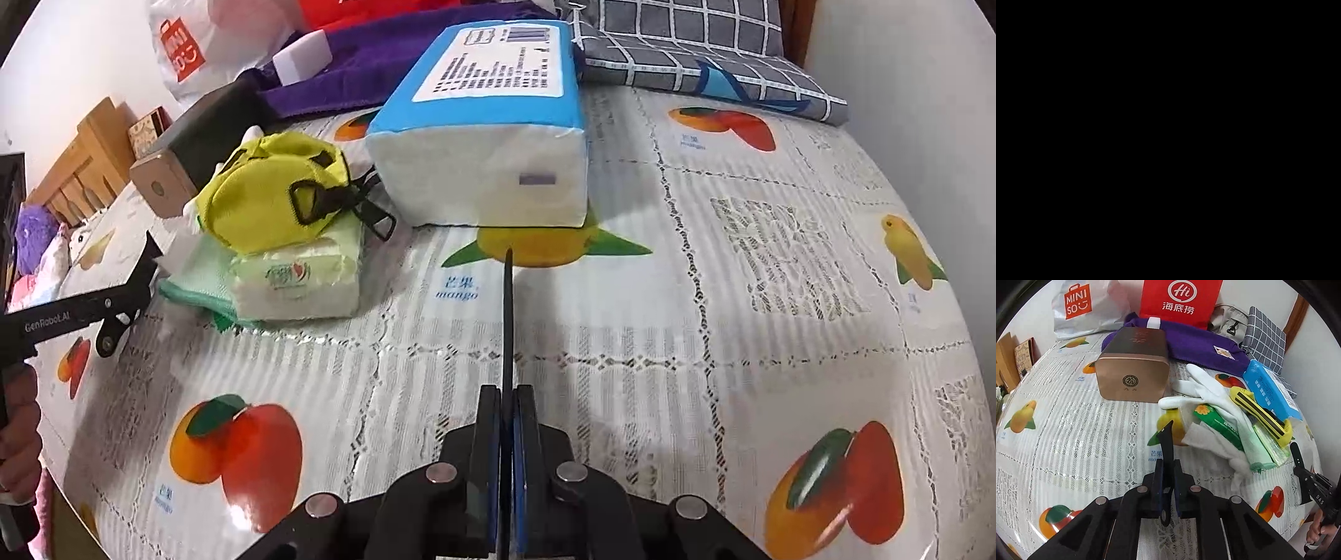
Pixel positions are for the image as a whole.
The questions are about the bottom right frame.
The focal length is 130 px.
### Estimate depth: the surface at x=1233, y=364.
Somewhere near 237mm.

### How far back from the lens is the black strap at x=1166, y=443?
About 121mm.

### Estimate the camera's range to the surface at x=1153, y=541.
Approximately 87mm.

